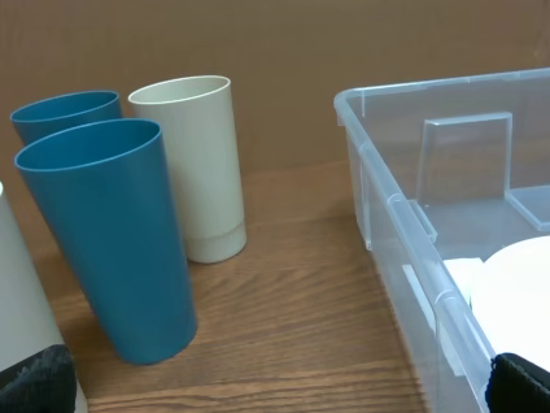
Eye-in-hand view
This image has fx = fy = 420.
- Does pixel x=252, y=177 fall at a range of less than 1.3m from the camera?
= yes
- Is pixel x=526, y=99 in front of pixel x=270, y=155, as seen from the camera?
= yes
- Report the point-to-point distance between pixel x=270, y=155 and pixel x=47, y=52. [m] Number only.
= 0.315
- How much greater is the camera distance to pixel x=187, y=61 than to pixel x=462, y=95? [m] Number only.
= 0.131
